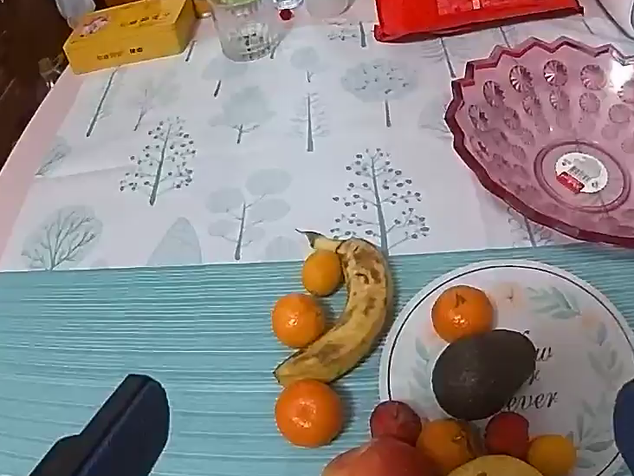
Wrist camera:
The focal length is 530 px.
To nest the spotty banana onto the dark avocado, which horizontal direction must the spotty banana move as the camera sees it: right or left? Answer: Right
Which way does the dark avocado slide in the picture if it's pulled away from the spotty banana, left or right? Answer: Right
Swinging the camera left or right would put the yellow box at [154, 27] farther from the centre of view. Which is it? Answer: Right
